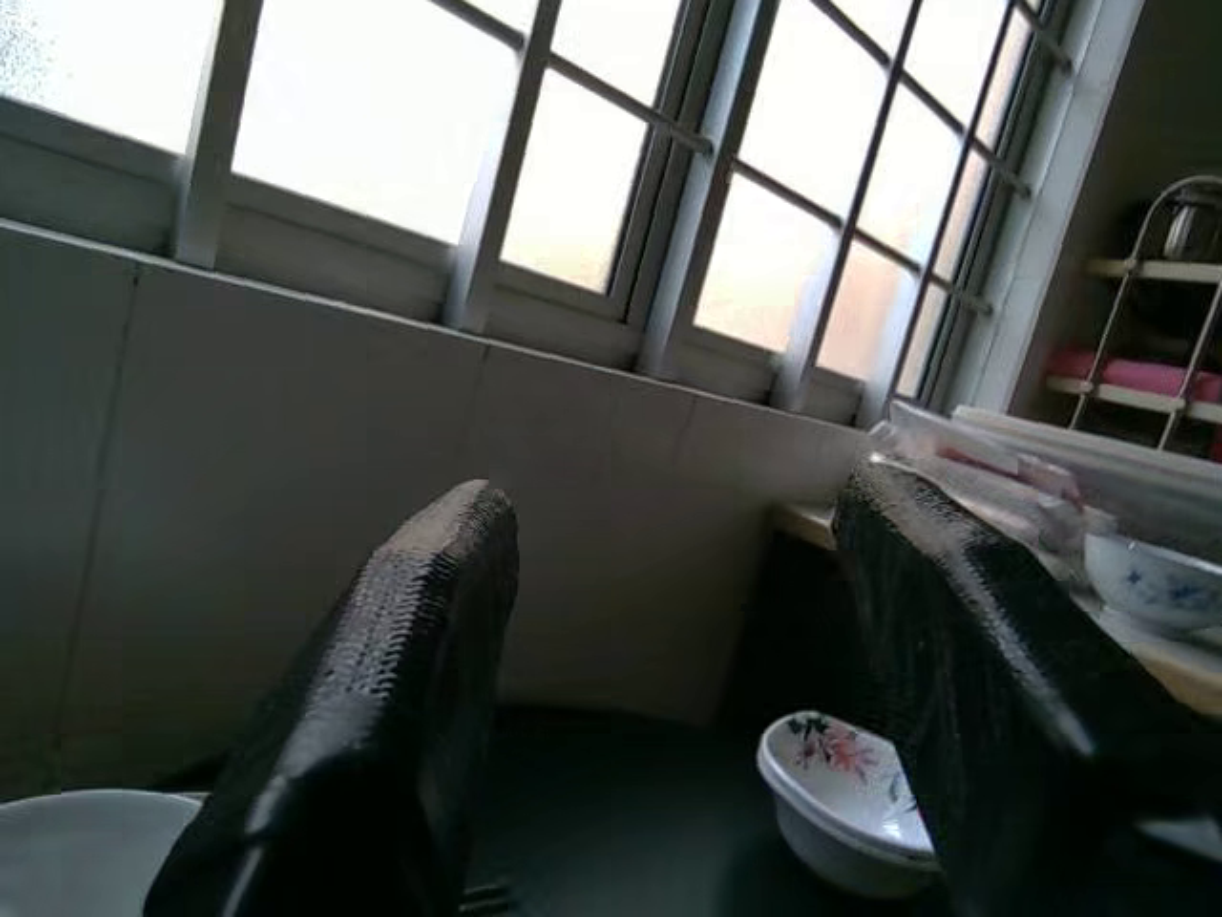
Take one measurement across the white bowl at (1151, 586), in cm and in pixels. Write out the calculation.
Physical size: about 6.2 cm
Edge pixels: (1141, 625), (1162, 549)
Apparent size = sqrt((1162 - 1141)^2 + (625 - 549)^2) = 79 px
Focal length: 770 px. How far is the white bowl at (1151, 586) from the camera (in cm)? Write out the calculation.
Distance = focal length * physical size / apparent size = 770 * 6.2 / 79 = 60.4 cm
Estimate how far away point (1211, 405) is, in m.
0.901
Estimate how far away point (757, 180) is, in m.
0.728
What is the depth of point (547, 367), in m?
0.529
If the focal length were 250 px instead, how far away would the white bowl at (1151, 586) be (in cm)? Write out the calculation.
Distance = focal length * physical size / apparent size = 250 * 6.2 / 79 = 19.6 cm
